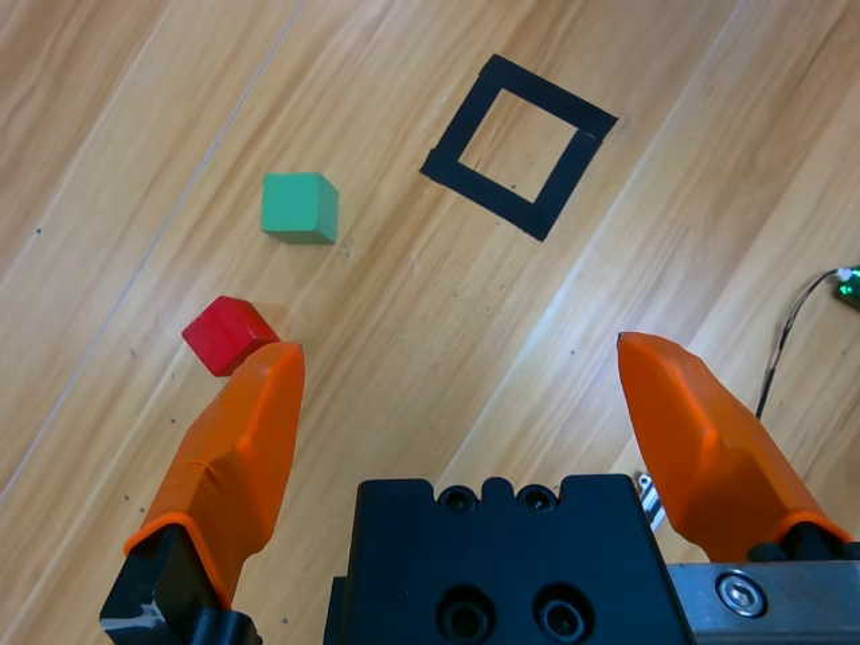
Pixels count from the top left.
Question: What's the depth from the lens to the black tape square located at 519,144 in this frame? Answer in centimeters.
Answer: approximately 37.6 cm

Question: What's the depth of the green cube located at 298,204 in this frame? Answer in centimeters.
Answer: approximately 35.4 cm

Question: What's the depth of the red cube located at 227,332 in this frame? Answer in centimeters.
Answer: approximately 35.3 cm

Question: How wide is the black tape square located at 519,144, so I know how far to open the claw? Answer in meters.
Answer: approximately 0.101 m

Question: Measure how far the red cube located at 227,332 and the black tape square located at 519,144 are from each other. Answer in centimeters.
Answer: approximately 24.1 cm

